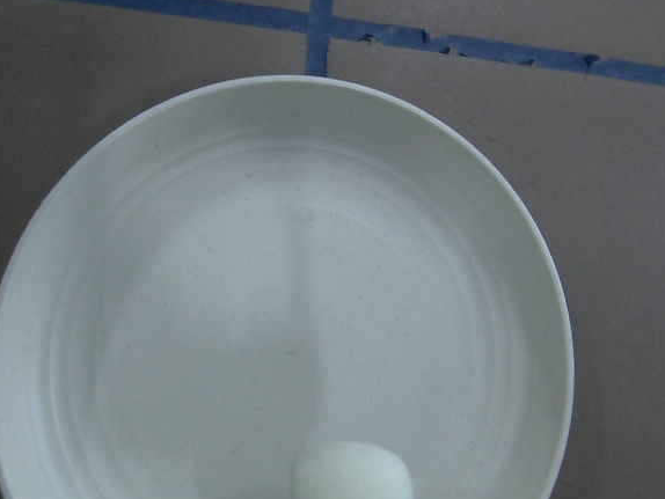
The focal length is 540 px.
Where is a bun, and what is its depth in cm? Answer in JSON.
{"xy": [352, 485], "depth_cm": 17.8}
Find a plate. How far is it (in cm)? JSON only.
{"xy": [172, 294], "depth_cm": 20.3}
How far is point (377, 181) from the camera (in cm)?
21.8
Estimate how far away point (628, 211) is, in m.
0.244
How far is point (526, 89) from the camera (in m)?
0.245
